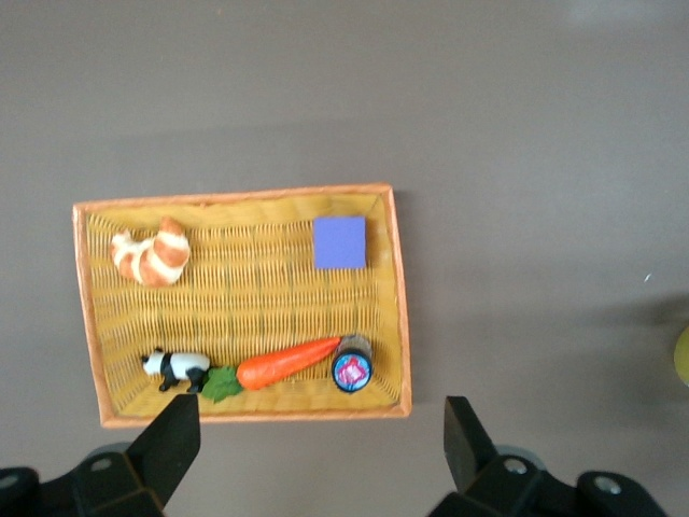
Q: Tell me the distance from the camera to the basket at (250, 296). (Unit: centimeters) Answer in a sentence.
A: Relative to the camera, the basket sits at a depth of 56.4 centimetres.
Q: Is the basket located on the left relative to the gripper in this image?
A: Yes
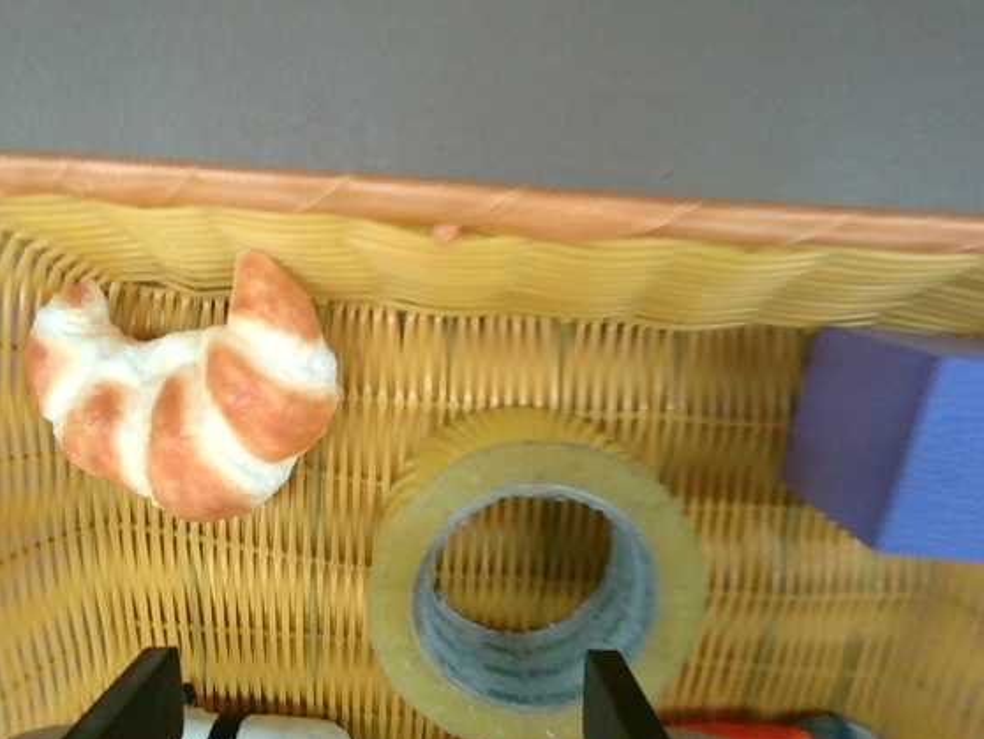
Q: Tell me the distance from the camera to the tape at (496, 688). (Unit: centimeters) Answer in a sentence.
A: Relative to the camera, the tape sits at a depth of 24.1 centimetres.
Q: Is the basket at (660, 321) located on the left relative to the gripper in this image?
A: No
